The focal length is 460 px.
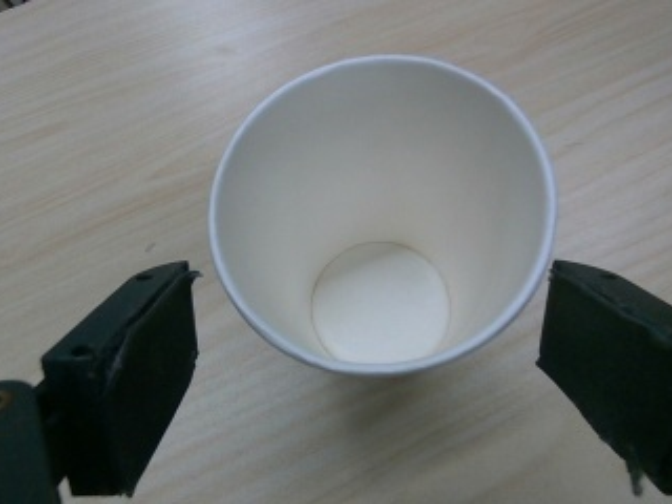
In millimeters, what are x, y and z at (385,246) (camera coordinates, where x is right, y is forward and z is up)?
(21, 193, 2)

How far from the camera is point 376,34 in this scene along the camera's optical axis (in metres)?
0.243

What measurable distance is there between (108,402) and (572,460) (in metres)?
0.155

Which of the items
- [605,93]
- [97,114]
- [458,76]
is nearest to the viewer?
[458,76]

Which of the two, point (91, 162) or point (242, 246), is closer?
point (242, 246)

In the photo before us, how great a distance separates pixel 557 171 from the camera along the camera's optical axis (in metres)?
0.200

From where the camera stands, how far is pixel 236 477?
164mm

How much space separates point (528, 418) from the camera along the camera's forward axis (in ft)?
0.532

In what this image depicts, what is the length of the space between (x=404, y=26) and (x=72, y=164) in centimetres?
18.8

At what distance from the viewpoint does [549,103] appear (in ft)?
0.701

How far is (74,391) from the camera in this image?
61mm

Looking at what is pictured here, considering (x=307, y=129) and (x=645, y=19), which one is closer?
(x=307, y=129)

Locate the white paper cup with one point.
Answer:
(383, 211)

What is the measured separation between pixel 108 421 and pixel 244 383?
11.8 cm

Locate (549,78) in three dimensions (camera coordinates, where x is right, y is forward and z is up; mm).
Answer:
(103, 219, 83)

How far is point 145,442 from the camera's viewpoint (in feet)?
0.241

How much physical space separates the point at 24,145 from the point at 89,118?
0.037 metres

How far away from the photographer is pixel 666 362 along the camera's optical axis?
0.065 m
